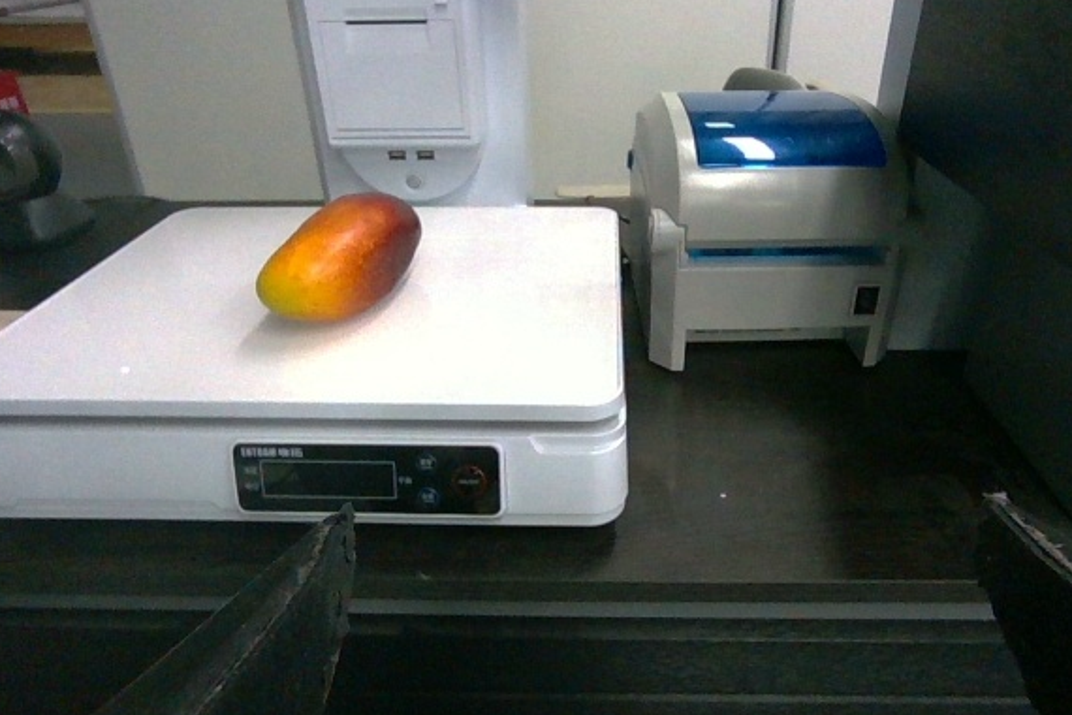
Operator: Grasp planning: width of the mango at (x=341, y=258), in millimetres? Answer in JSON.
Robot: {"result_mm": 60}
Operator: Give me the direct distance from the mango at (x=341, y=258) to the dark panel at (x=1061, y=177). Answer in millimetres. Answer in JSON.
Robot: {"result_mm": 343}
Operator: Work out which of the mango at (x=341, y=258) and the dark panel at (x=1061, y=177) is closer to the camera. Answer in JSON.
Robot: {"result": "dark panel"}
